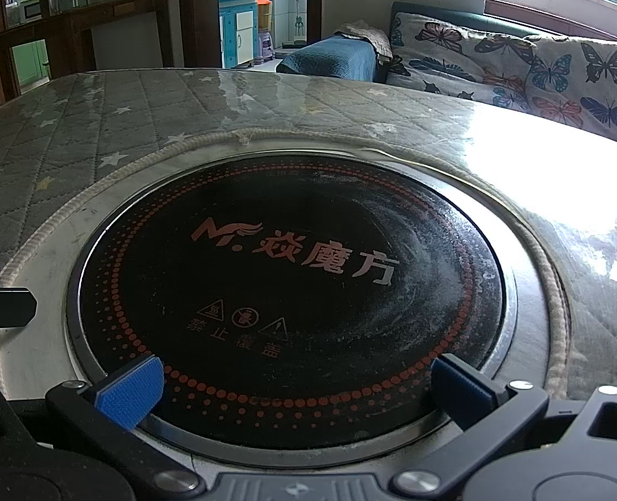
[request] Compare the surface at (x=329, y=205) with the surface at (x=294, y=1): which one is closer to the camera?
A. the surface at (x=294, y=1)
B. the surface at (x=329, y=205)
[reply] B.
[request] In three-dimensional space, how far apart are the surface at (x=8, y=250) and the surface at (x=294, y=1)?
A. 17354 millimeters
B. 8751 millimeters
C. 4413 millimeters
D. 2225 millimeters
[reply] C.
[request] How far is the surface at (x=118, y=23) from me, looking through this camera?
A. 4205 millimeters
B. 2153 millimeters
[reply] B.
[request] i need the depth for the surface at (x=420, y=372)
A. 96 millimeters
B. 156 millimeters
[reply] B.
